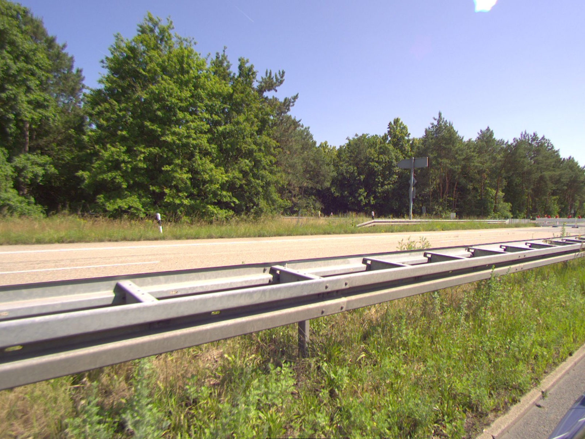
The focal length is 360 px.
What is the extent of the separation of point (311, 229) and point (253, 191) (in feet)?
27.1

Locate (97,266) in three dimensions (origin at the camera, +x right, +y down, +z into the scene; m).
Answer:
(-3.70, 0.86, 7.00)

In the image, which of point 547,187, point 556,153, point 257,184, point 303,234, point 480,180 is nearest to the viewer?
point 303,234

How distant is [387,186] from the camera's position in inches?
2206

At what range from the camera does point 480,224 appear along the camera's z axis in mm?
32052

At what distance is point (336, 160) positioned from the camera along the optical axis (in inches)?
2491

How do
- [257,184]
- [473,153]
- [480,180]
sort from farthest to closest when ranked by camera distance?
[480,180] → [473,153] → [257,184]

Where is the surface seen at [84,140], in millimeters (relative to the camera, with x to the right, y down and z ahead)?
(-10837, -3952, 19209)

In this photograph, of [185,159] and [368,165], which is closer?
[185,159]

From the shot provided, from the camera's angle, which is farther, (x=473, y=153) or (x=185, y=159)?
(x=473, y=153)

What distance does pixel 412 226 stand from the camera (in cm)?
2516

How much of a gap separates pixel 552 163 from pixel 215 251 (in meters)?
76.1

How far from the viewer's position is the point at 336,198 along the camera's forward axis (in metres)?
58.9

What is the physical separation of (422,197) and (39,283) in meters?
61.4

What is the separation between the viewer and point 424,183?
63879 millimetres

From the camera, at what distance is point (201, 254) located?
9.28 m

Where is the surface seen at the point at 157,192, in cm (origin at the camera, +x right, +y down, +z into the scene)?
(-799, -155, 2178)

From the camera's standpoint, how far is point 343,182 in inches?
2309

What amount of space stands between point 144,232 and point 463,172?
51247mm

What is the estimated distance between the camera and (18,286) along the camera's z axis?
16.8 ft

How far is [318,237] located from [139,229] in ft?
24.8

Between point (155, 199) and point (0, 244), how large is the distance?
10302 millimetres

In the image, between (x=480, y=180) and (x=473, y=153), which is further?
(x=480, y=180)
